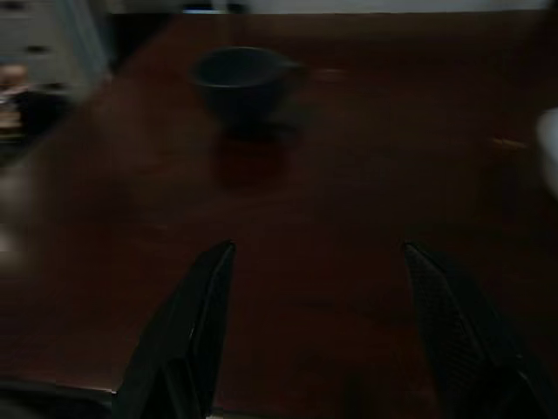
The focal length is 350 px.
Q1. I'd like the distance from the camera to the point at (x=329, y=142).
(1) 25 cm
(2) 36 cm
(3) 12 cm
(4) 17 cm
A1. (2)

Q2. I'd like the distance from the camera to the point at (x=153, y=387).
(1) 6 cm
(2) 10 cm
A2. (1)

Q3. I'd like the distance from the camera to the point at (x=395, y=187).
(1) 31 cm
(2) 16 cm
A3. (1)

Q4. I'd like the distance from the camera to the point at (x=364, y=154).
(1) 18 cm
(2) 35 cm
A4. (2)

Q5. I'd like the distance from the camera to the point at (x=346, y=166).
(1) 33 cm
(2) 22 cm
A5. (1)

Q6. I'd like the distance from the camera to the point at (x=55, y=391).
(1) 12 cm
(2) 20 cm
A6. (2)

